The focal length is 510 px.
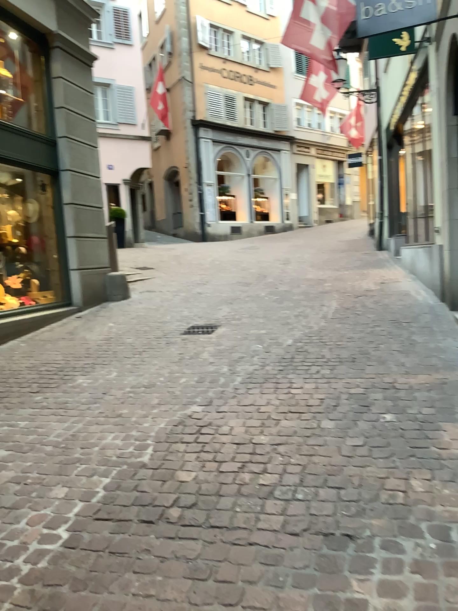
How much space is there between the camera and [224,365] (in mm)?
4242

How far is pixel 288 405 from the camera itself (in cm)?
325

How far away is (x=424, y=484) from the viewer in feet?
7.22

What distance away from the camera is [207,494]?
232 centimetres

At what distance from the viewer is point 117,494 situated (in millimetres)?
2395

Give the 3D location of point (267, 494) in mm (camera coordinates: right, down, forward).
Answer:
(173, 862, 2264)

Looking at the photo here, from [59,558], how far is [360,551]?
1136 mm

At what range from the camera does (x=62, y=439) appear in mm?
3084

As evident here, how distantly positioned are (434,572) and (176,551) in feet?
3.00

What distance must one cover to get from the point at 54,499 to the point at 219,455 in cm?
82

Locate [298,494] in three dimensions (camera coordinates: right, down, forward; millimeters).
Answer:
(306, 851, 2236)

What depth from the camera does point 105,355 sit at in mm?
4891

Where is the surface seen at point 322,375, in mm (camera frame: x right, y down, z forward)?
(694, 560, 3781)

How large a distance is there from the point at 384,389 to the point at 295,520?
153cm

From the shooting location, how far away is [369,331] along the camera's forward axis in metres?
4.81

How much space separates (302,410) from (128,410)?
45.7 inches

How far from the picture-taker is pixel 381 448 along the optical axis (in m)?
2.56

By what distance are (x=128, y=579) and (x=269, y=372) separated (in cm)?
229
